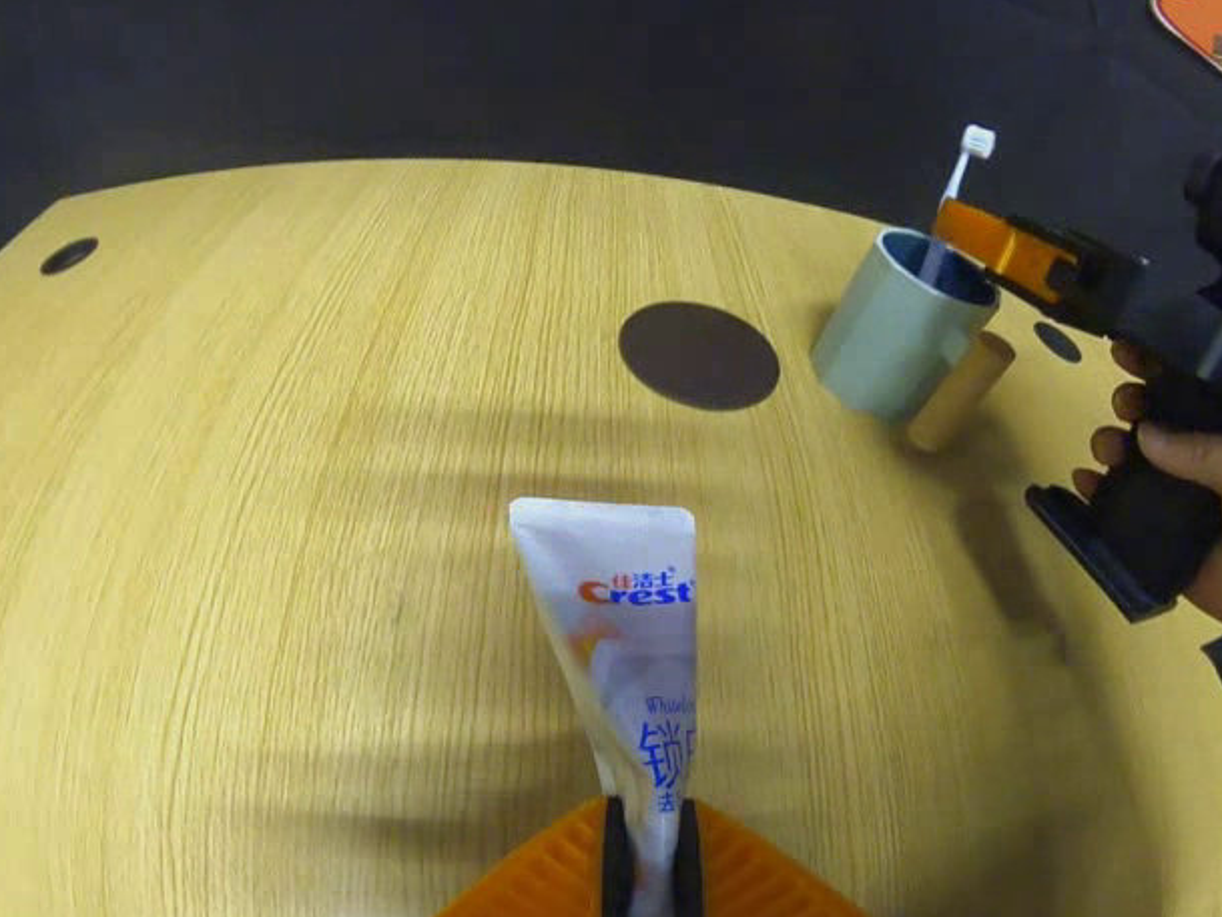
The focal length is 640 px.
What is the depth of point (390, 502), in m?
0.236
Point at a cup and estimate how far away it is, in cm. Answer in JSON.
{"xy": [920, 338], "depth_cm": 26.9}
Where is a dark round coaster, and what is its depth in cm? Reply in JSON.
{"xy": [697, 354], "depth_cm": 31.8}
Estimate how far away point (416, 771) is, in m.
0.188
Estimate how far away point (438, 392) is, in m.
0.269
